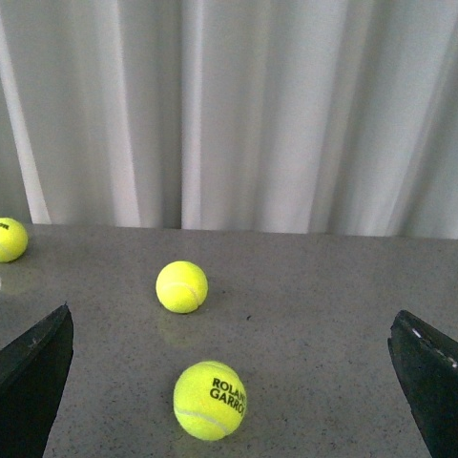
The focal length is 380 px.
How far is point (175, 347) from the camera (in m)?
0.45
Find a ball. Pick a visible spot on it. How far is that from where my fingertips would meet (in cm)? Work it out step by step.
Where the fingertips would meet: pixel (223, 318), depth ≈ 10.0 cm
Ball: pixel (209, 400), depth ≈ 32.8 cm
Forward = object depth - fingertip depth = 32.8 - 10.0 = 22.8 cm
Right of the fingertips ≈ 0.5 cm
Down from the fingertips ≈ 12.2 cm
Distance = sqrt(forward^2 + right^2 + down^2) = sqrt(22.8^2 + 0.5^2 + 12.2^2) = 25.9 cm
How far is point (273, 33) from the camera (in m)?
0.54
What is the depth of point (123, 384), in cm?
40.4
